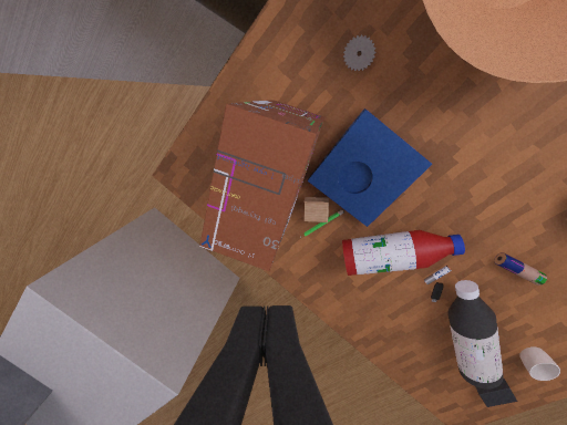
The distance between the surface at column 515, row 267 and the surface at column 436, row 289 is 11.4 centimeters.
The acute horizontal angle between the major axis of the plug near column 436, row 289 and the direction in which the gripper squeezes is 86°.
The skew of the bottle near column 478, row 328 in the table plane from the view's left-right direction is 70°.
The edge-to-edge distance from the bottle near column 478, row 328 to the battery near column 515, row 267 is 4.2 centimeters.
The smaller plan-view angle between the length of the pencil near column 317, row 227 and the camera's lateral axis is 39°.
